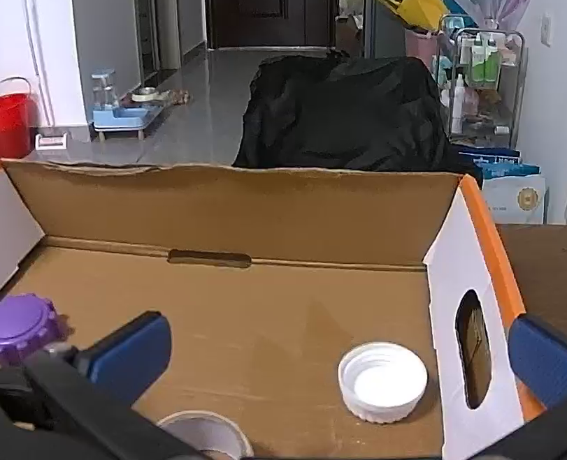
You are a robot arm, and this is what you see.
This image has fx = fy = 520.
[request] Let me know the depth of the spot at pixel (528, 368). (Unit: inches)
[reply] The camera is 4.5 in from the spot at pixel (528, 368).
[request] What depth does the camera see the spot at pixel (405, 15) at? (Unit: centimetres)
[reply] 227.0 cm.
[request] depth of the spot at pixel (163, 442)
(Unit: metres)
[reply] It's 0.065 m away.
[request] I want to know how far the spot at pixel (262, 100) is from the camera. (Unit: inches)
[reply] I'd estimate 49.7 in.
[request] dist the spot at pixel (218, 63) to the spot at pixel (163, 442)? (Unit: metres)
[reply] I get 4.060 m.
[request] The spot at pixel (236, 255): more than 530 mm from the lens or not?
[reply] no
